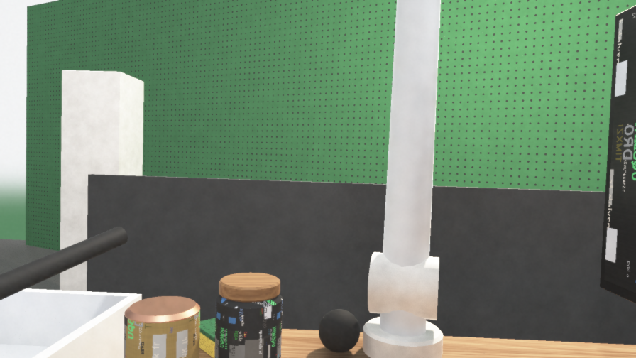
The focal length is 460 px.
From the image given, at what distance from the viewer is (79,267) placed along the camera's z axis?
244.1 cm

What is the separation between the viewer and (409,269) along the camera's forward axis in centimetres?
60.0

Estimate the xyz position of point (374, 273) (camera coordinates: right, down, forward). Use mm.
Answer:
(74, 124, 605)

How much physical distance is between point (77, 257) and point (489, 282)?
858 millimetres

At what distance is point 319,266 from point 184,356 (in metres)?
0.657

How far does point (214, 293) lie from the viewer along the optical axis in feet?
3.486

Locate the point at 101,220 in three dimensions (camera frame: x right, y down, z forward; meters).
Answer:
(-0.498, 0.096, 1.066)

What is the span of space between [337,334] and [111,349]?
0.896ft

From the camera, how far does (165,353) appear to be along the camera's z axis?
397 millimetres

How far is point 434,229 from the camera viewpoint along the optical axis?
1.038m

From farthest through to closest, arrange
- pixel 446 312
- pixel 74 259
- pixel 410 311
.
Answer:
1. pixel 446 312
2. pixel 410 311
3. pixel 74 259

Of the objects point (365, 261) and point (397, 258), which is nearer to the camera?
point (397, 258)

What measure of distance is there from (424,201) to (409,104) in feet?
0.435

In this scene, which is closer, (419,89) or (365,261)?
(419,89)

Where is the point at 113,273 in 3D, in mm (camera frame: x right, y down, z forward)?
(-473, 219, 1070)

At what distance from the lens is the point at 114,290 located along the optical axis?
3.514 ft

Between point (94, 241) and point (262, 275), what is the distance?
7.30 inches

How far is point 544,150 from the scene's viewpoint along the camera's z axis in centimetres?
265.8

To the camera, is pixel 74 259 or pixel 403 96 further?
pixel 403 96

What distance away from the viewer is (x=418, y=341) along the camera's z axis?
1.925ft

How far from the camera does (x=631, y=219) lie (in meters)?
0.518

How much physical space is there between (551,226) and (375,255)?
59.5cm

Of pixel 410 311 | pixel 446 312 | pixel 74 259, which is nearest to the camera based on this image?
pixel 74 259
